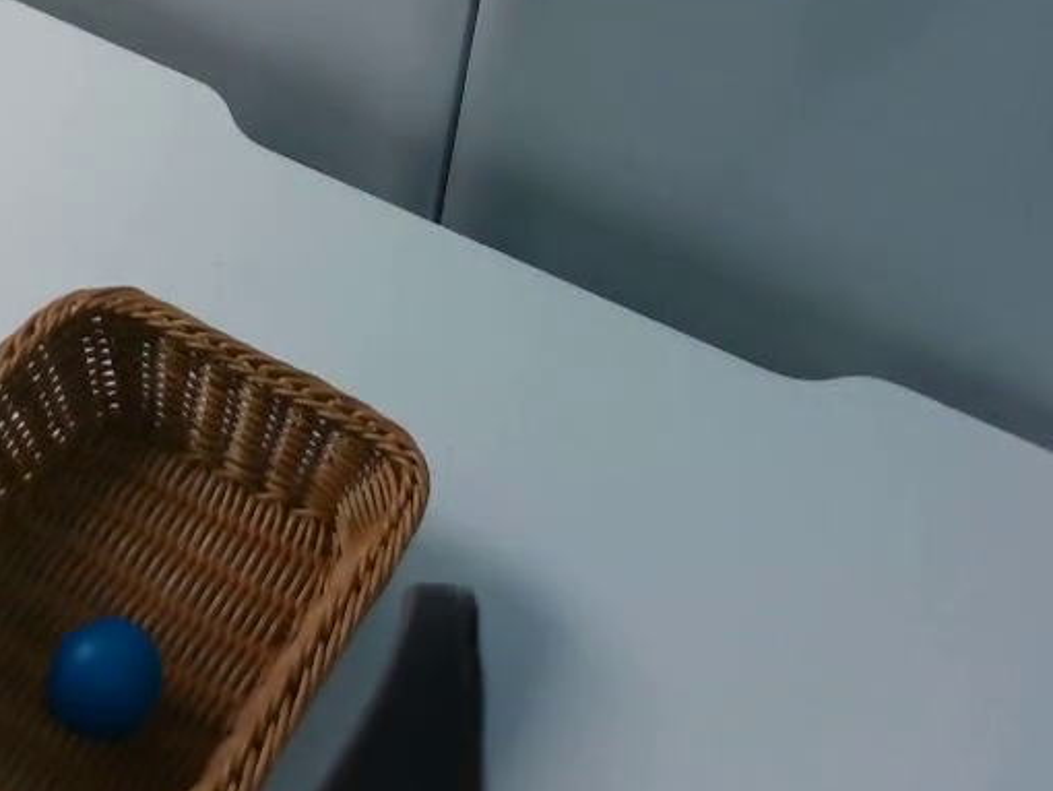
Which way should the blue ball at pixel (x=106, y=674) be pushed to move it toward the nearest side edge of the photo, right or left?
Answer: Left
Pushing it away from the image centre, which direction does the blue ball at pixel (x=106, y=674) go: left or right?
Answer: Left
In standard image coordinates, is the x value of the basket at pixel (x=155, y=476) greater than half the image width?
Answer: No
